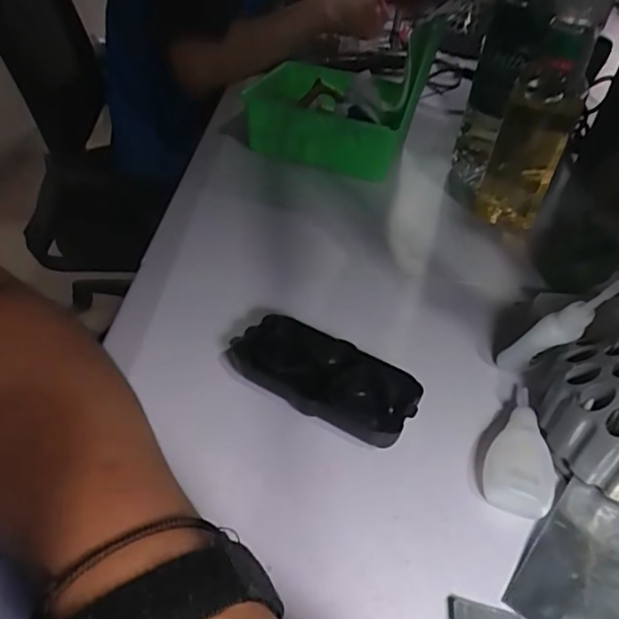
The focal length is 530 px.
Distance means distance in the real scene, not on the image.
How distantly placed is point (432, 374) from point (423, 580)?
0.146 m

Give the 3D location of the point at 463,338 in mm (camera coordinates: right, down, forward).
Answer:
(115, 22, 398)

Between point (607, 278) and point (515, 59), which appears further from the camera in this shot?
point (515, 59)

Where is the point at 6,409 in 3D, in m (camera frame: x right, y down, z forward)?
(-0.126, 0.042, 0.222)

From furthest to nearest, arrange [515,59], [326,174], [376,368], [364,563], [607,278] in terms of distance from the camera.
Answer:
[326,174]
[515,59]
[607,278]
[376,368]
[364,563]

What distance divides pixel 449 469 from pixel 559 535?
0.063 meters

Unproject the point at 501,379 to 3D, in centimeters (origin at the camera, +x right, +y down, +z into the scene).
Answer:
(13.2, 4.8, 36.9)

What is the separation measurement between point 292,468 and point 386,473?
0.053m

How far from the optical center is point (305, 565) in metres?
0.255

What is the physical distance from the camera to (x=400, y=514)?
28.2 cm

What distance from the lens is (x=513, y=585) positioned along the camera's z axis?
0.258m

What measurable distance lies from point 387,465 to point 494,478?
5.8 cm

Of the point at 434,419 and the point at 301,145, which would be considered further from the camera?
the point at 301,145

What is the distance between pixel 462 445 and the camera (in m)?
0.320

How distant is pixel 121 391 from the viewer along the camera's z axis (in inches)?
9.89

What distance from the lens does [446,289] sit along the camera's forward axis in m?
0.451

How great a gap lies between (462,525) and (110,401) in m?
0.189

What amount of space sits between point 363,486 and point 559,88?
1.259 feet

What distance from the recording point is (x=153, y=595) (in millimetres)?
152

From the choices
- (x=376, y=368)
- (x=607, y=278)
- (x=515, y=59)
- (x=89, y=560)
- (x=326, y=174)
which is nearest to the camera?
(x=89, y=560)

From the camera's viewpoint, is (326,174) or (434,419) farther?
(326,174)

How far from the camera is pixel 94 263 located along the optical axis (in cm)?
106.0

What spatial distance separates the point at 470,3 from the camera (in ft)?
3.247
